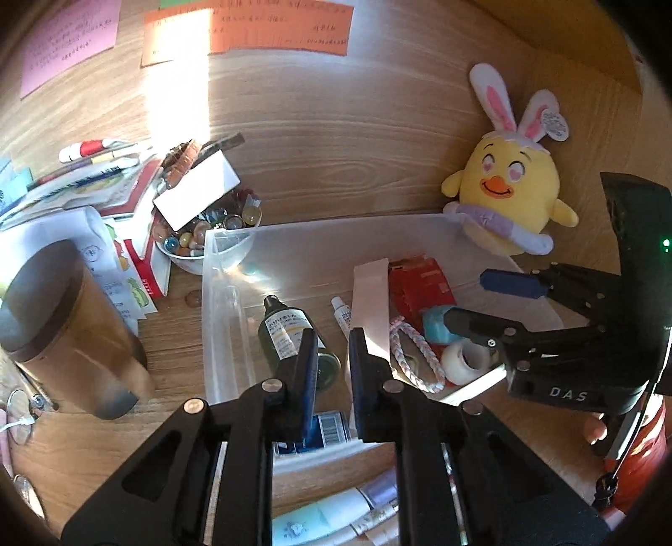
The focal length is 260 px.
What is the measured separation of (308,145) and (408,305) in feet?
0.66

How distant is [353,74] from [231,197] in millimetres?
185

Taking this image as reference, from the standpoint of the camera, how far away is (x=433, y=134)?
0.30 meters

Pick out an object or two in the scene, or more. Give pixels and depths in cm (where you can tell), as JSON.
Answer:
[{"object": "green spray bottle", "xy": [290, 336]}, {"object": "plush chick", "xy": [510, 189], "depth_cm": 25.6}, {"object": "clear bin", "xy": [227, 269]}]

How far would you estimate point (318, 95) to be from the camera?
22.7cm

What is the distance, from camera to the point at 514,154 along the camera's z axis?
0.24 metres

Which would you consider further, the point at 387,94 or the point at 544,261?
the point at 544,261

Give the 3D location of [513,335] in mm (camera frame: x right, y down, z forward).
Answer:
(99, 36, 116)

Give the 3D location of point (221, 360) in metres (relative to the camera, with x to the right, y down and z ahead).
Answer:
(-0.060, 0.047, 0.121)

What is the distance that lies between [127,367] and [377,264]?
0.22 m

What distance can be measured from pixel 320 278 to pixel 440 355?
0.422ft

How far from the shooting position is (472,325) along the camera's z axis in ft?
0.47

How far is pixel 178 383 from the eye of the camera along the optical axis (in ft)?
0.53

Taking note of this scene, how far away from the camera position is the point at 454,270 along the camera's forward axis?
0.27 meters

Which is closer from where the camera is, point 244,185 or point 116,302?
point 116,302

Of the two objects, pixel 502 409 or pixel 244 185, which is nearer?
pixel 502 409

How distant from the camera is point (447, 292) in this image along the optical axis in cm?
23.6

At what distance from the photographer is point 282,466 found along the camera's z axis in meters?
0.08
